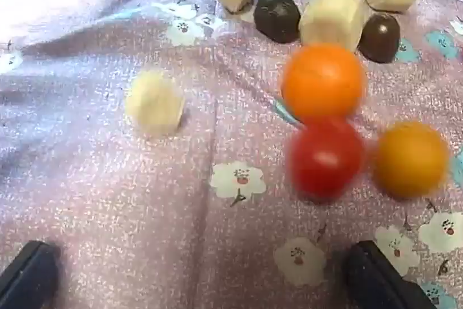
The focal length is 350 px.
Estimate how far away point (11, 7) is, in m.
0.204
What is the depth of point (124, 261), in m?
0.110
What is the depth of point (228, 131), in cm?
14.1
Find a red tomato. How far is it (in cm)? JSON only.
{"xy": [325, 149], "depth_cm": 10.8}
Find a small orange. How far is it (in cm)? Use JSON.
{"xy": [322, 83], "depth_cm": 13.0}
